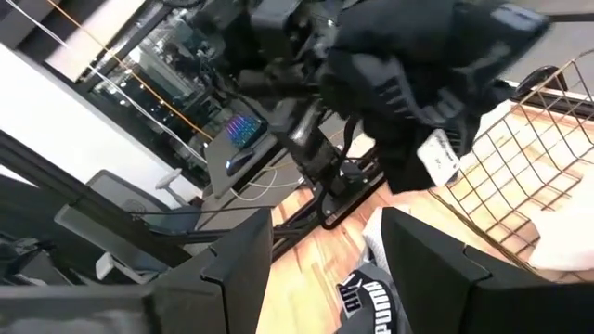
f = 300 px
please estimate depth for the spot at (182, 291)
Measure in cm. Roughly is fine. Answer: Roughly 4 cm.
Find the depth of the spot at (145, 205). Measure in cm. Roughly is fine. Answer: Roughly 234 cm.
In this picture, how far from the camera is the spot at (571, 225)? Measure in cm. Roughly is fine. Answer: Roughly 34 cm.
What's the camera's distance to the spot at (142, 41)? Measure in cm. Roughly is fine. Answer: Roughly 318 cm.
